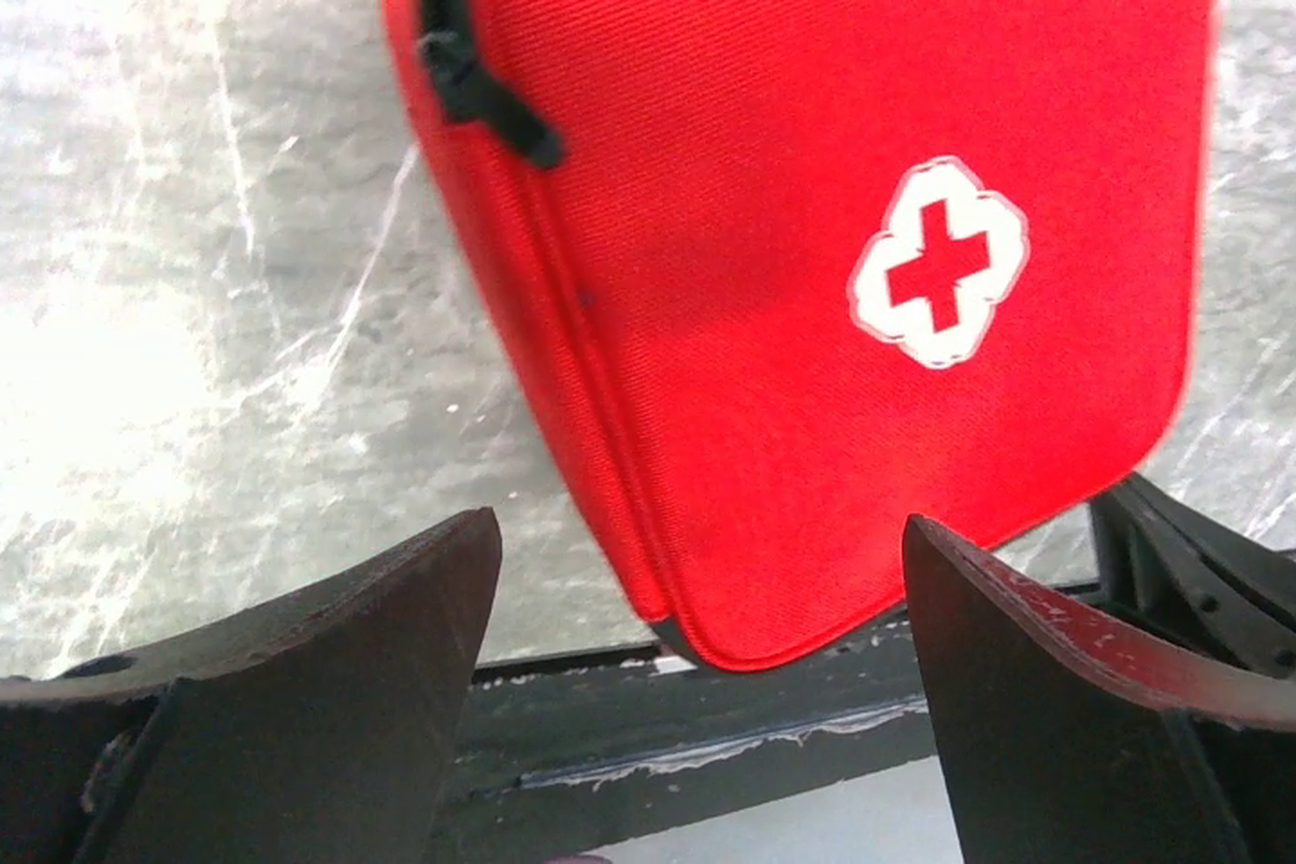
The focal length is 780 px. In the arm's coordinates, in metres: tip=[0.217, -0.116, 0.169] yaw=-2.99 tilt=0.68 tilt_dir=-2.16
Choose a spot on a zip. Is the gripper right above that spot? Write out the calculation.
Zip: pixel (479, 99)
Where the gripper would land: (579, 407)
Offset right in the image ≈ -0.018 m
Offset up in the image ≈ 0.076 m
Image right, in the arm's axes = (cos(yaw), sin(yaw)) = (cos(-2.99), sin(-2.99)) = (-0.989, -0.151)
Image up, in the arm's axes = (-sin(yaw), cos(yaw)) = (0.151, -0.989)
Move = offset right × image right + offset up × image up = -0.018 × (-0.989, -0.151) + 0.076 × (0.151, -0.989) = (0.029, -0.072) m
New position = tip + move = (0.217, -0.116) + (0.029, -0.072) = (0.246, -0.188) m
Length of the move = √(0.029² + (-0.072)²) = 0.078 m
Lined up (within 0.02 m)? 0.078 ≥ 0.02, so no
